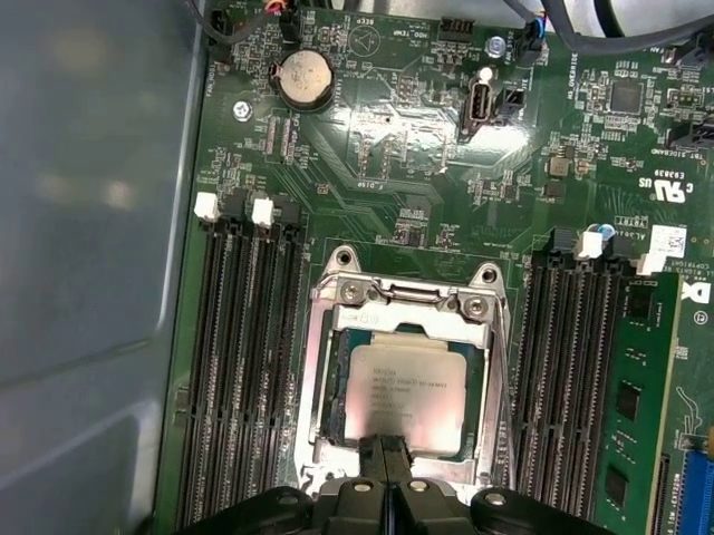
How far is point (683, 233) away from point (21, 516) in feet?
0.75

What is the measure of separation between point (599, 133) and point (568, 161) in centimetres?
1.7

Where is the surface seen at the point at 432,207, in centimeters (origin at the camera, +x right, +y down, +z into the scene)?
(3.0, -2.5, 17.0)

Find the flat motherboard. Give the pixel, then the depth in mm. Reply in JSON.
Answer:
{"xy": [379, 146], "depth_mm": 171}

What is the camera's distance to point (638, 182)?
168 millimetres

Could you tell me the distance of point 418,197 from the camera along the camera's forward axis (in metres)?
0.17

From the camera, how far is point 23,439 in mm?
104

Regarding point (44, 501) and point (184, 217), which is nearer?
point (44, 501)

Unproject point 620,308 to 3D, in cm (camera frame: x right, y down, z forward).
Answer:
(9.8, 1.3, 16.1)

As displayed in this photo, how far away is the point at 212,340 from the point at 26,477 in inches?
2.84

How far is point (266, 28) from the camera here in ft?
0.57

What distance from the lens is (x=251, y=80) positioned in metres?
0.17

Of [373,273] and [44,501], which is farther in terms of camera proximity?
[373,273]

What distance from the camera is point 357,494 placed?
0.330 ft

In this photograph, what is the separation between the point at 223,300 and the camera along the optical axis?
16.9 centimetres

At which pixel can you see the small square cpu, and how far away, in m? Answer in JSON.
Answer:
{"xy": [404, 395], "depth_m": 0.162}

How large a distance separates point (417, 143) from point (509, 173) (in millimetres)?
37

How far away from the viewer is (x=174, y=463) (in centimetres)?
17.2

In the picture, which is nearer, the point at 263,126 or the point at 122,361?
the point at 122,361
